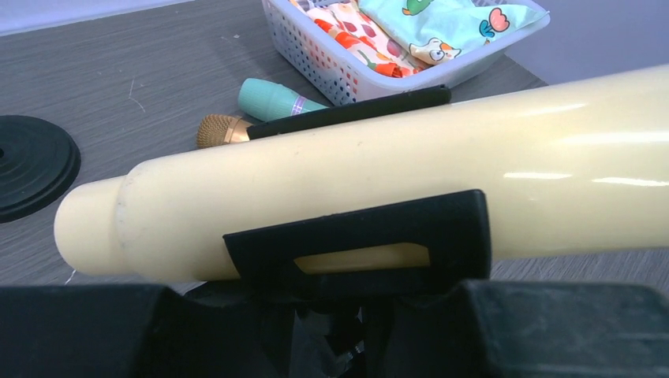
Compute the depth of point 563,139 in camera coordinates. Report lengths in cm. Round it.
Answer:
6
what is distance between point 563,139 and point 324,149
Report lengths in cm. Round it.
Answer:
4
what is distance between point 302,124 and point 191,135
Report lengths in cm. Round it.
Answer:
32
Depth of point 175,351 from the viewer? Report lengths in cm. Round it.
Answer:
4
